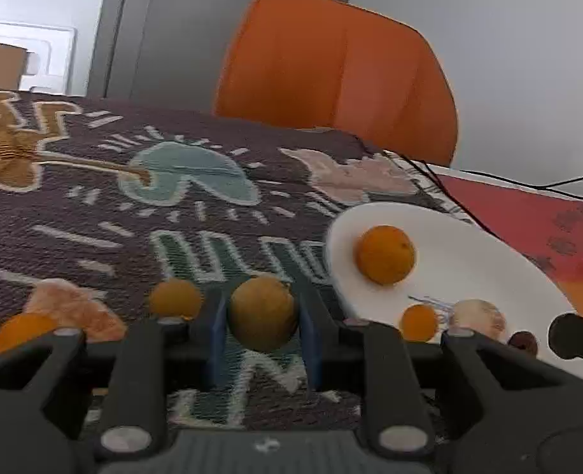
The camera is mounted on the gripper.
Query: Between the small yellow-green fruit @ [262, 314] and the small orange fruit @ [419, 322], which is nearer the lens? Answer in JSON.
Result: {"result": "small yellow-green fruit"}
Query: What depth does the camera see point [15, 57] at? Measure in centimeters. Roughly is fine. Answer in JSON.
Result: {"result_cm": 132}
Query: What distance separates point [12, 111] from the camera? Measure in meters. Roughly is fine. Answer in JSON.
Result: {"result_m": 0.37}
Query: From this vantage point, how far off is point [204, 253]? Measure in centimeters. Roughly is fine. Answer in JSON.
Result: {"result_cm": 30}
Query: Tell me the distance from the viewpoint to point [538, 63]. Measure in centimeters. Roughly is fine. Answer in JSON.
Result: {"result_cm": 94}
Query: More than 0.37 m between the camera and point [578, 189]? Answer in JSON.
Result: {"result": true}
